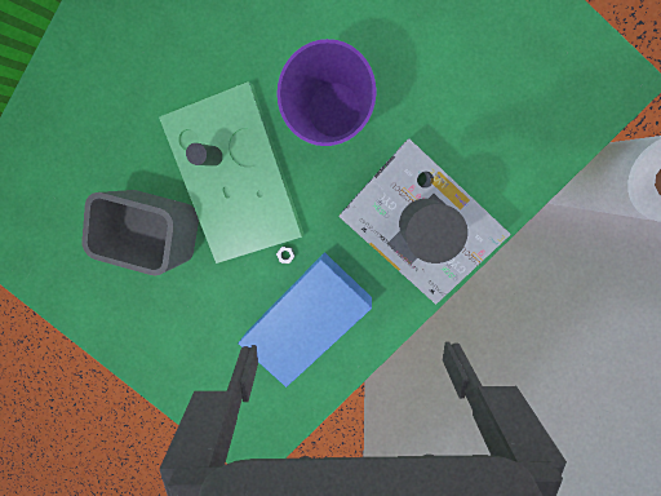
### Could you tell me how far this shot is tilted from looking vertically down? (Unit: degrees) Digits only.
13

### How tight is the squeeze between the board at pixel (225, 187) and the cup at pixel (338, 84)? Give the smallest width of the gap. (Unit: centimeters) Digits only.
4.5

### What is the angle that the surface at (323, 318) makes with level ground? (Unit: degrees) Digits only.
0

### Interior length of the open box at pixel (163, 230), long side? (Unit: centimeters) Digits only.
9.0

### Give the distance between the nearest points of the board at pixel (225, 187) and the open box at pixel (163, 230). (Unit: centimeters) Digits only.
0.6

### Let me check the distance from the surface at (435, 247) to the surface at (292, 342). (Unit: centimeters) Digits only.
21.3

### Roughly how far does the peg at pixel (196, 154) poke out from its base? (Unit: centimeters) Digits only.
4.2

